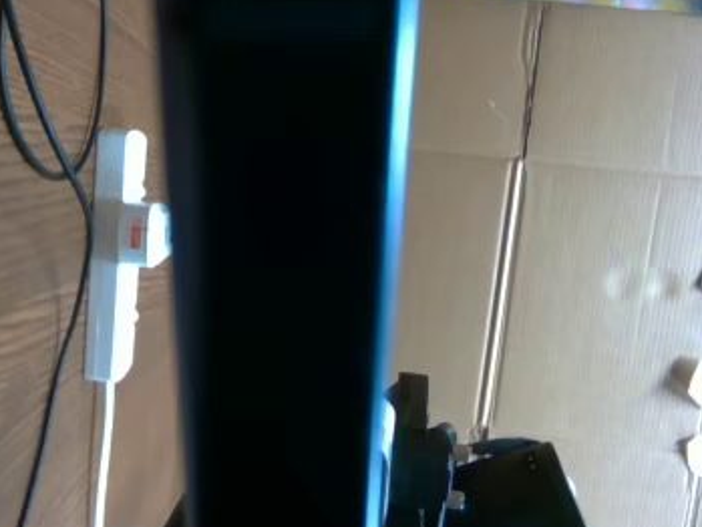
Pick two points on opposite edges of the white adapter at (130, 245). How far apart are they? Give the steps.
Real size ≈ 20.8 cm
Endpoints: (122, 379), (137, 130)
Size in pixels = sqrt((137 - 122)^2 + (379 - 130)^2) = 249 px
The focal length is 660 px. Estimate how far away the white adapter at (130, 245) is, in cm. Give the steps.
Distance from the camera = focal length * real size / size in pixels = 660 * 20.8 / 249 = 55.1 cm
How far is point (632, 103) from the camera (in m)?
0.865
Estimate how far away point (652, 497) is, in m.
0.925
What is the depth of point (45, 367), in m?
0.454
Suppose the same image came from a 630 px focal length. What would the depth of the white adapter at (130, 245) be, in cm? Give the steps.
Distance from the camera = focal length * real size / size in pixels = 630 * 20.8 / 249 = 52.6 cm
